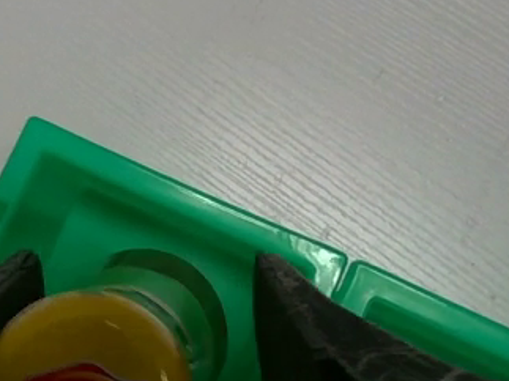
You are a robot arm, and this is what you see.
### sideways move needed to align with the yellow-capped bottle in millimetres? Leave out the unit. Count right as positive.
-5

